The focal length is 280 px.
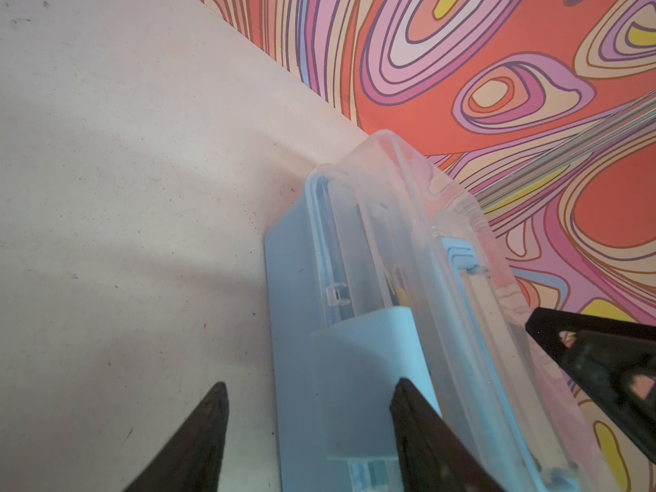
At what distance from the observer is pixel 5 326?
10.9 centimetres

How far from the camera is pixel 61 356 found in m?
0.117

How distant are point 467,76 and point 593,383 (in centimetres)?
54.1

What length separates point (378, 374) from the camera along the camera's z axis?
0.111 meters

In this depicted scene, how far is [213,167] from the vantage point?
225 mm

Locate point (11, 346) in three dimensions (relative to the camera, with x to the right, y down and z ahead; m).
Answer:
(-0.135, 0.040, 0.108)

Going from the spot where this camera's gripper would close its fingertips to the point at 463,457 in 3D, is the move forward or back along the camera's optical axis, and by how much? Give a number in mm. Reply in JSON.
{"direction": "back", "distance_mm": 29}

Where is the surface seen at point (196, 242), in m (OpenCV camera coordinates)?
(-0.093, -0.002, 0.187)

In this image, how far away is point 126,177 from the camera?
0.171 metres

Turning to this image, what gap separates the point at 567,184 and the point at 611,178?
6.7cm

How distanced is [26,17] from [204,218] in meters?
0.169

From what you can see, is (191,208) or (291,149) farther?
(291,149)

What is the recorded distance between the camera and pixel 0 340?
0.107 metres

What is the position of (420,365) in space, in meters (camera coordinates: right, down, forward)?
(0.035, 0.042, 0.108)

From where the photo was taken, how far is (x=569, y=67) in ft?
1.697

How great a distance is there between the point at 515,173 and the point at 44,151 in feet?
2.789

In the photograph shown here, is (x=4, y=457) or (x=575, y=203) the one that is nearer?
(x=4, y=457)

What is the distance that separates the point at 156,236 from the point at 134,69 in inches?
5.66

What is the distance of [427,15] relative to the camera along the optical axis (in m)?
0.419

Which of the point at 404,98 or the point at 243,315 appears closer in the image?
the point at 243,315

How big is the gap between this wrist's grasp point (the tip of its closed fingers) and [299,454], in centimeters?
8.2

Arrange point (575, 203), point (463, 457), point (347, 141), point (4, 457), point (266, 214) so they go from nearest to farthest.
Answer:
1. point (463, 457)
2. point (4, 457)
3. point (266, 214)
4. point (347, 141)
5. point (575, 203)

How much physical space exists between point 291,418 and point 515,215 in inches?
29.63

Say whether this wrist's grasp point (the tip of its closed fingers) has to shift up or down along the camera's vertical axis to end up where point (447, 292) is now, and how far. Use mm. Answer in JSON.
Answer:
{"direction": "up", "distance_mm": 30}

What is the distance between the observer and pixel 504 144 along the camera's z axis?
2.102 feet

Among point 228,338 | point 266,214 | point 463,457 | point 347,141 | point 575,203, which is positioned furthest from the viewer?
point 575,203

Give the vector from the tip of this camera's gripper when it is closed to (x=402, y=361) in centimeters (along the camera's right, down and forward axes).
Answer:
(3.5, -0.8, 1.3)
